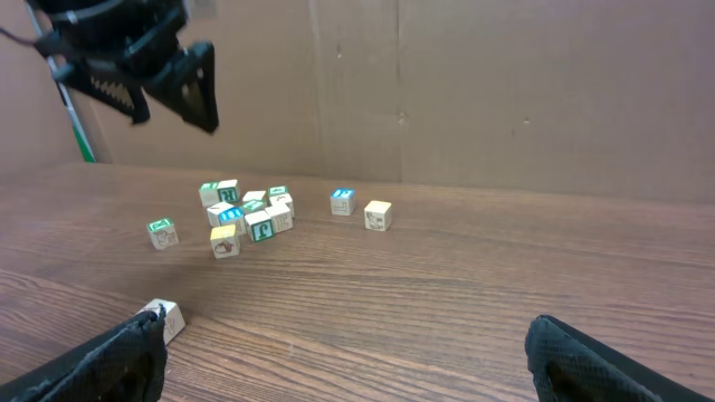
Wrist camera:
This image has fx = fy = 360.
Prompt: How far are the tips of the gripper jaws from the white cube @ (174, 323)? (Unit: cm)
Response: 31.9

Prompt: How far are the tips of the gripper jaws from the spoon-marked cube @ (225, 235)? (Unit: cm)
Response: 40.4

Prompt: How far are the tips of the gripper jaws from the small cube @ (378, 210)? (Unit: cm)
Response: 39.9

